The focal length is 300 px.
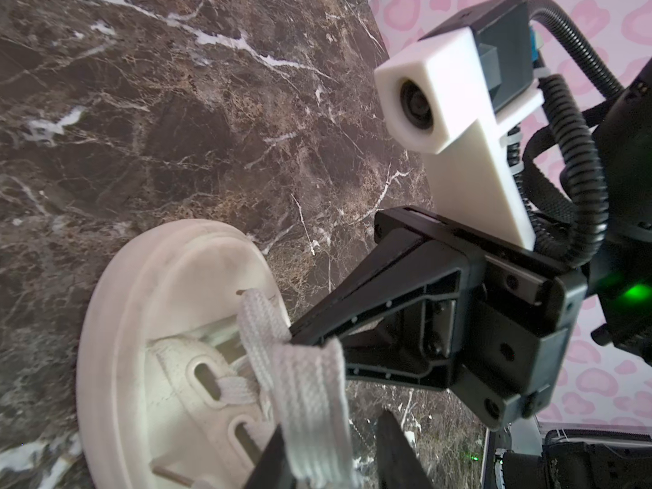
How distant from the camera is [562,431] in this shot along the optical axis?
697mm

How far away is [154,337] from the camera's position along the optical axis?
0.421 ft

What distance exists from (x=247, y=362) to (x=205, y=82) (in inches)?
7.78

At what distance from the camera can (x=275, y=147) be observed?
27.8 cm

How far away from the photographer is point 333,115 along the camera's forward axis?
0.367 meters

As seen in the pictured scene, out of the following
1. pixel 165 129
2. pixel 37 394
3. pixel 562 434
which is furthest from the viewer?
pixel 562 434

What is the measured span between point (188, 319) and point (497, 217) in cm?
13.9

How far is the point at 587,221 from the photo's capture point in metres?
0.109

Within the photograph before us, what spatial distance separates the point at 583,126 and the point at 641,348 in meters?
0.129

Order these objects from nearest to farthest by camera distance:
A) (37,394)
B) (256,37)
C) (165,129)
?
(37,394), (165,129), (256,37)

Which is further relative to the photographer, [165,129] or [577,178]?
[165,129]

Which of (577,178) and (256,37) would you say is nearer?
(577,178)

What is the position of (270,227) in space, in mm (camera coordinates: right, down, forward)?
(-45, -13, 249)

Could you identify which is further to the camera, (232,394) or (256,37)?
(256,37)

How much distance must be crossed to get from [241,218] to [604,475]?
1.620 ft

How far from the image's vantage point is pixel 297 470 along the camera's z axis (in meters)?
0.083

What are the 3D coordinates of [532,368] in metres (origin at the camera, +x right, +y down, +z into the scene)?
(0.079, 0.044, 0.113)

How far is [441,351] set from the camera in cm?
13.6

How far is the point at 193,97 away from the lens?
0.227 metres

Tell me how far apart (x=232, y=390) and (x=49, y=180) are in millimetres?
129

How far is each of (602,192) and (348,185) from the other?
0.262 metres

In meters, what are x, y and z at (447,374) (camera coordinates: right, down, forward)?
(0.056, 0.056, 0.138)

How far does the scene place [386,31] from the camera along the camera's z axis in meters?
0.615
